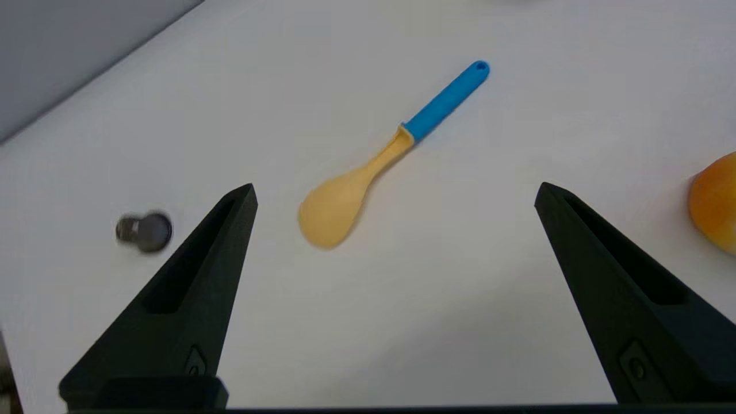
As far as I can tell, the spot at (695, 244) is 22.1 cm from the camera.
A straight line from the spot at (259, 127) to the spot at (451, 223) would be 16.8 cm long.
The spot at (170, 120) lies at roughly 31.2 cm from the camera.
The estimated distance from the spot at (444, 353) to the spot at (476, 190) is 11.0 cm.
In this photo, of the spot at (444, 353) and the spot at (259, 127), the more distant one is the spot at (259, 127).
